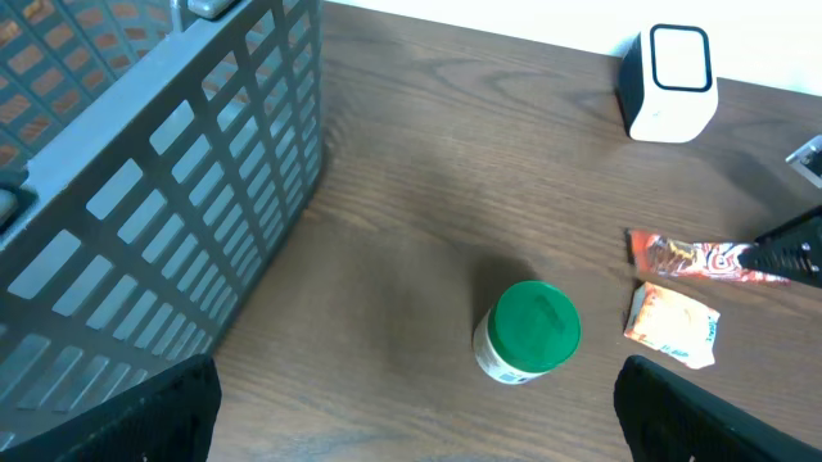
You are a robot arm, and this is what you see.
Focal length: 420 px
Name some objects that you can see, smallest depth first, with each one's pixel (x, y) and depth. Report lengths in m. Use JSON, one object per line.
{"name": "gray plastic basket", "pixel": [158, 209], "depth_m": 0.194}
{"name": "white jar with green lid", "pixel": [534, 327], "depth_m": 0.310}
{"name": "small orange white packet", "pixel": [671, 322], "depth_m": 0.374}
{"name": "white black box", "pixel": [667, 86], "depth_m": 0.470}

